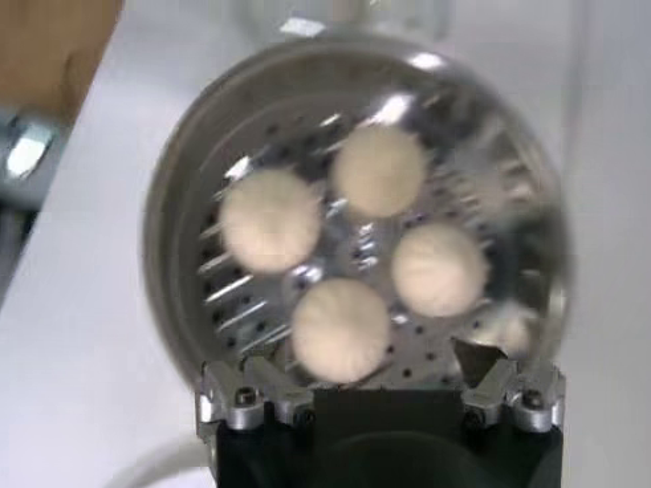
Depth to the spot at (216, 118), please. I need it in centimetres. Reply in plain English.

The camera is 31.5 cm from the spot at (216, 118).

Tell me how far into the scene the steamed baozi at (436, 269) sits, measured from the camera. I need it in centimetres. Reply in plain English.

It's 32.2 cm away.

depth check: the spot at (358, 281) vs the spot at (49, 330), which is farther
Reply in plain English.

The spot at (49, 330) is the farther one.

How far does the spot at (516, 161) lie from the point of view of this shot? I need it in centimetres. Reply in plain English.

33.2 cm from the camera.

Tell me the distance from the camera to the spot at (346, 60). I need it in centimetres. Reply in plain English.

Estimated at 33.1 cm.

